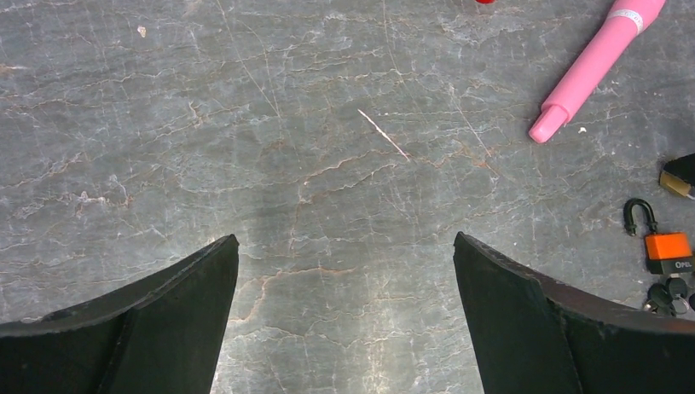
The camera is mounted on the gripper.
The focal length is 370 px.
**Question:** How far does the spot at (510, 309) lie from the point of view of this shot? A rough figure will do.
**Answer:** From the viewpoint of this photo, the spot at (510, 309) is 0.10 meters away.

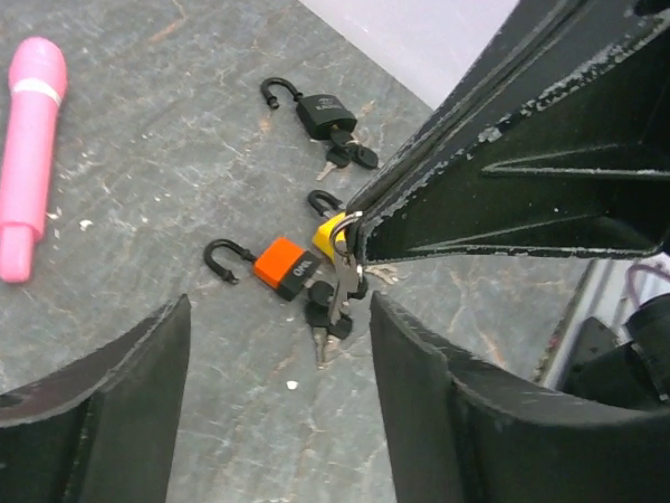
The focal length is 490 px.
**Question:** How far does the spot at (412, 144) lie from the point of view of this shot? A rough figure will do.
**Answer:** From the viewpoint of this photo, the spot at (412, 144) is 0.12 meters away.

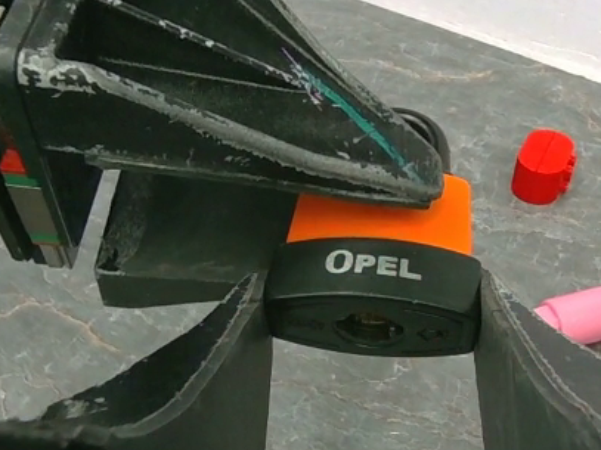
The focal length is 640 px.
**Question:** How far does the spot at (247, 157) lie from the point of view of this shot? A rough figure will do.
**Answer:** From the viewpoint of this photo, the spot at (247, 157) is 0.13 meters away.

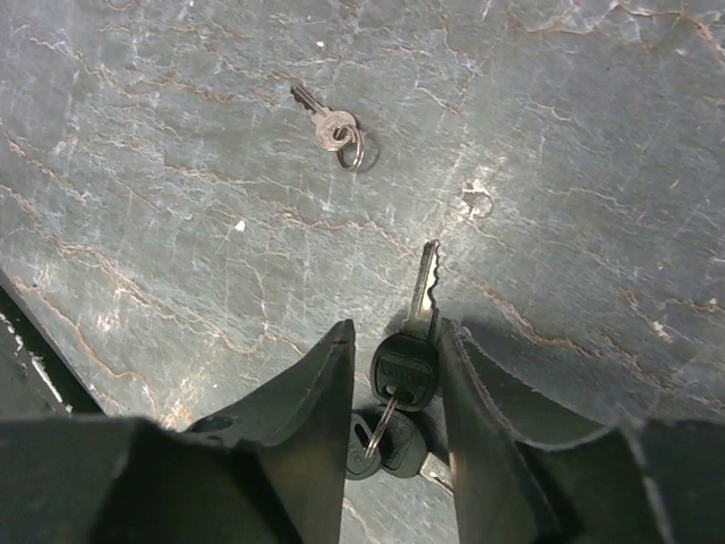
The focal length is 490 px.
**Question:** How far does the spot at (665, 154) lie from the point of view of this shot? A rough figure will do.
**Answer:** From the viewpoint of this photo, the spot at (665, 154) is 0.12 meters away.

